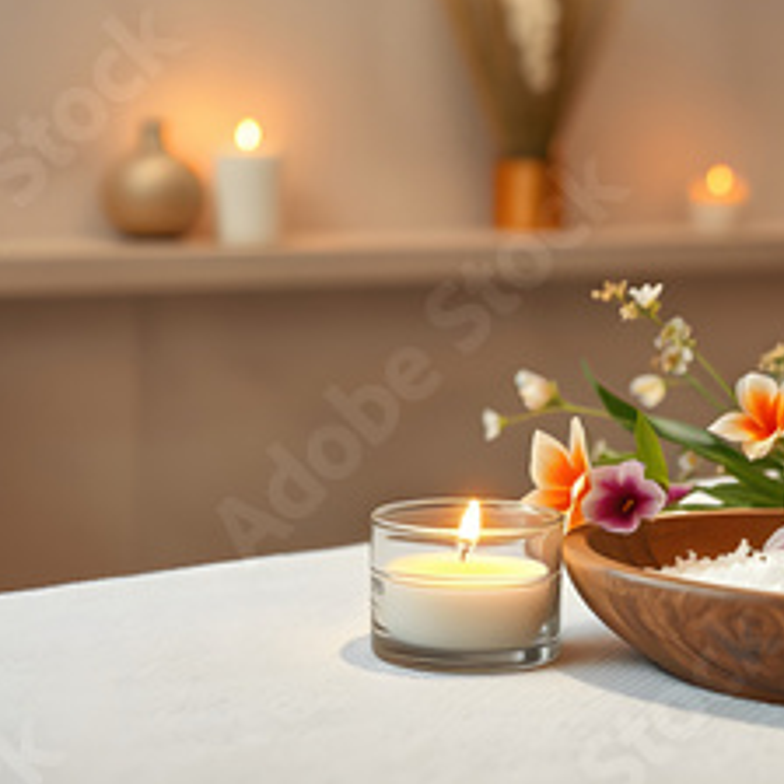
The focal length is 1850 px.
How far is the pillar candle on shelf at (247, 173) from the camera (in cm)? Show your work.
Edge pixels: (246, 116), (253, 247)
Actual span ≈ 17.8 cm
Apparent span = √((253 − 246)² + (247 − 116)²) = 131 px
Distance = focal length × actual span ÷ apparent span = 1850 × 17.8 ÷ 131 = 251.4 cm
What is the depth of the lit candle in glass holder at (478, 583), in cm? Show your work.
Edge pixels: (369, 583), (562, 583)
Actual span ≈ 9.6 cm
Apparent span = 562 − 369 = 193 px
Distance = focal length × actual span ÷ apparent span = 1850 × 9.6 ÷ 193 = 92.0 cm
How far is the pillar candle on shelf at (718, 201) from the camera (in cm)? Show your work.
Edge pixels: (718, 163), (718, 231)
Actual span ≈ 11.0 cm
Apparent span = 231 − 163 = 68 px
Distance = focal length × actual span ÷ apparent span = 1850 × 11.0 ÷ 68 = 299.3 cm
